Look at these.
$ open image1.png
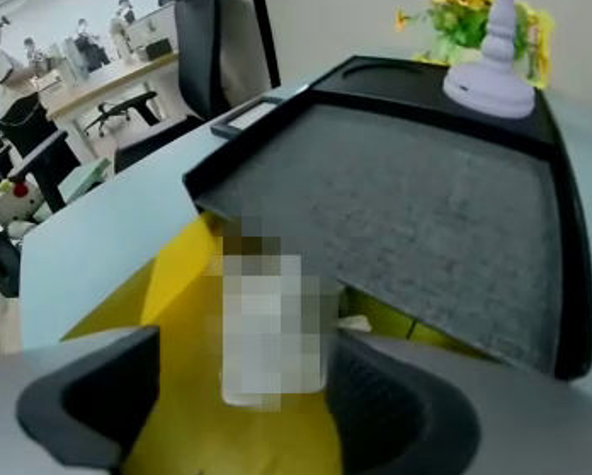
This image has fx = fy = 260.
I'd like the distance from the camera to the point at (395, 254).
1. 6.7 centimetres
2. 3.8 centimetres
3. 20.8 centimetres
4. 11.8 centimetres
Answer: 4. 11.8 centimetres
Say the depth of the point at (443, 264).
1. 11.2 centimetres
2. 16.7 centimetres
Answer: 1. 11.2 centimetres
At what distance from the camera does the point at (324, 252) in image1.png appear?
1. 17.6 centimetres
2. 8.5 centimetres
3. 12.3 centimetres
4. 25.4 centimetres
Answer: 3. 12.3 centimetres
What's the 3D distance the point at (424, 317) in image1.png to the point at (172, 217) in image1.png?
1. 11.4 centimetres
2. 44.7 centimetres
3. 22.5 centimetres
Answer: 3. 22.5 centimetres
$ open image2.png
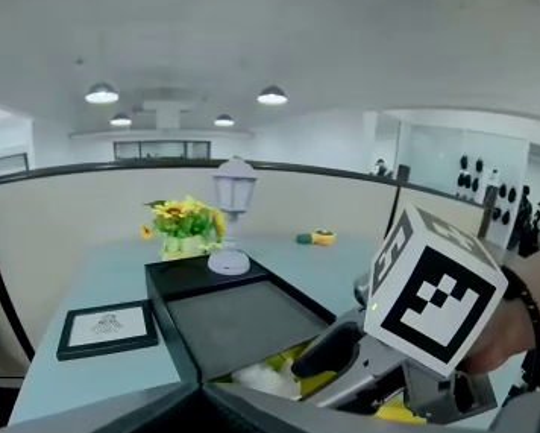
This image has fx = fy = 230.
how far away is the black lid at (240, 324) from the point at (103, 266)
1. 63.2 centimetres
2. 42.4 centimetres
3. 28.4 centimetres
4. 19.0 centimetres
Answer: 2. 42.4 centimetres
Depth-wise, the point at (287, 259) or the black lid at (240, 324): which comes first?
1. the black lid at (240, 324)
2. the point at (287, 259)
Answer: 1. the black lid at (240, 324)
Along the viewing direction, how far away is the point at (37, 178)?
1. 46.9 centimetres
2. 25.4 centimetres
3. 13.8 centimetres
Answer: 1. 46.9 centimetres
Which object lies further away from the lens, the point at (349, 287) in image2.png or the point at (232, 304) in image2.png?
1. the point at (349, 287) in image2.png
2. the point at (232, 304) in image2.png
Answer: 1. the point at (349, 287) in image2.png
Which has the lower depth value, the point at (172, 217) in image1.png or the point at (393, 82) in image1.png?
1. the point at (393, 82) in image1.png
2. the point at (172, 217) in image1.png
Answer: 1. the point at (393, 82) in image1.png
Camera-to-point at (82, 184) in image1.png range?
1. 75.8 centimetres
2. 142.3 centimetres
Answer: 1. 75.8 centimetres
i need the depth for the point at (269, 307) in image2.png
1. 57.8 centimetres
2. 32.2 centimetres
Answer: 2. 32.2 centimetres
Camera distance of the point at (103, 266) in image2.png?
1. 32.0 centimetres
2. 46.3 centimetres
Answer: 2. 46.3 centimetres
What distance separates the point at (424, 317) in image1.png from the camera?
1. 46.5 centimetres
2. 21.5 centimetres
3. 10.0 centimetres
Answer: 3. 10.0 centimetres
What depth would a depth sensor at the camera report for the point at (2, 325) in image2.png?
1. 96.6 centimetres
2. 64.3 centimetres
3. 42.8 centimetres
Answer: 3. 42.8 centimetres
